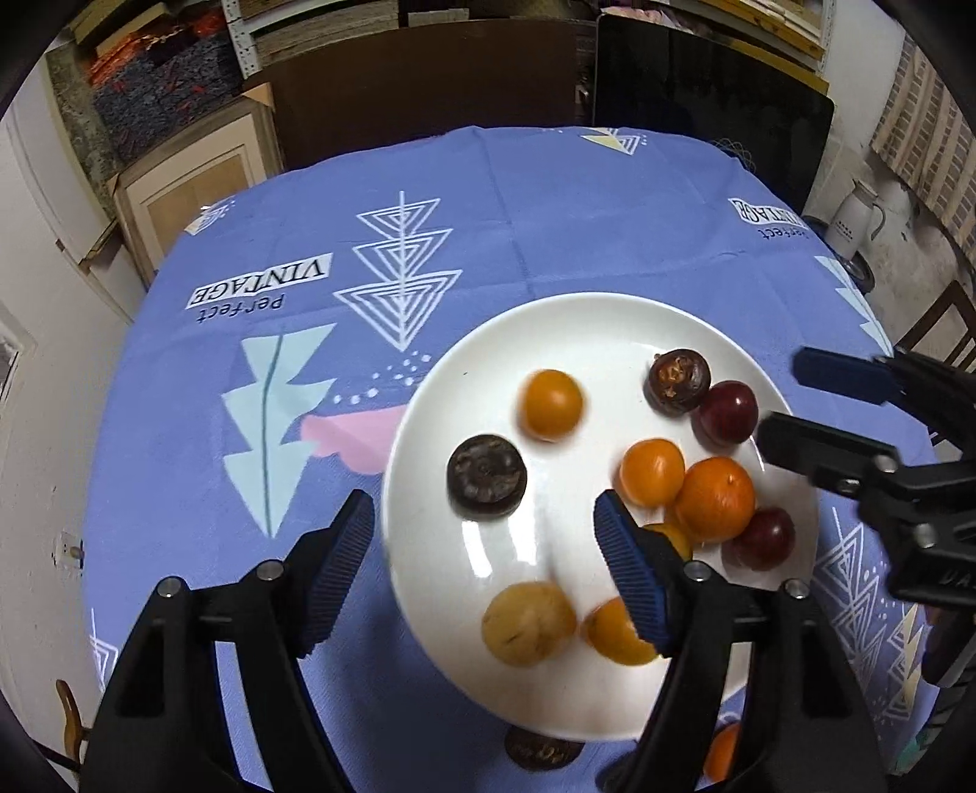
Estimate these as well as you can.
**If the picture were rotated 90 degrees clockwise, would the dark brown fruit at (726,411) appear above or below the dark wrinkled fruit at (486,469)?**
Below.

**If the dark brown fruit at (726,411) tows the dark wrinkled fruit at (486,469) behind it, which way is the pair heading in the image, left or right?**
Right.

